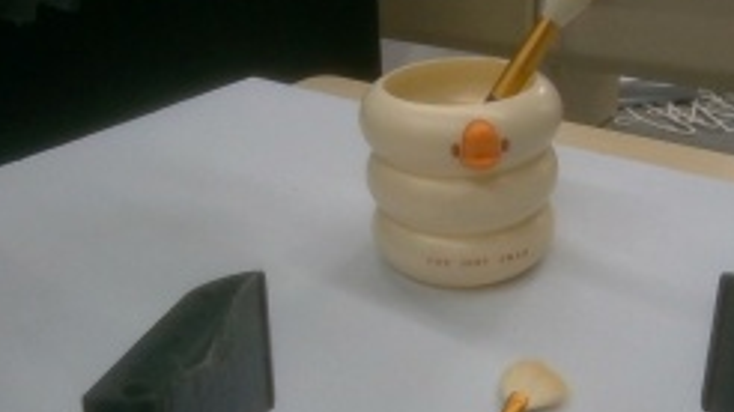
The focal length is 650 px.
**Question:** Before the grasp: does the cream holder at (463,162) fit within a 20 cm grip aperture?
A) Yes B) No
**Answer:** A

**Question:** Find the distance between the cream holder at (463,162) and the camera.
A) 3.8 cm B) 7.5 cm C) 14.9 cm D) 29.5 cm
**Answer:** D

